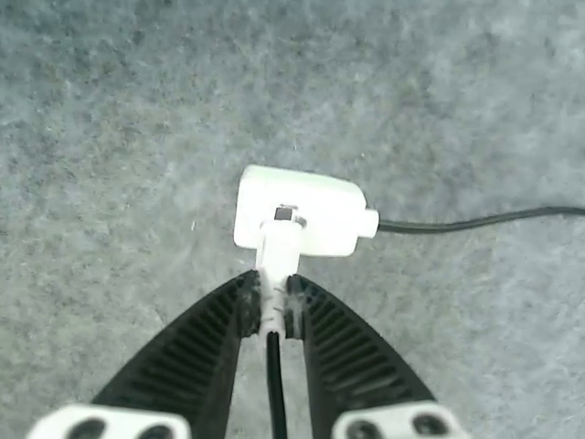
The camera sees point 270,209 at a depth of 150 millimetres.
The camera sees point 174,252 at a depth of 187 millimetres.
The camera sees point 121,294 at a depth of 196 millimetres.
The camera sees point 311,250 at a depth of 163 millimetres.
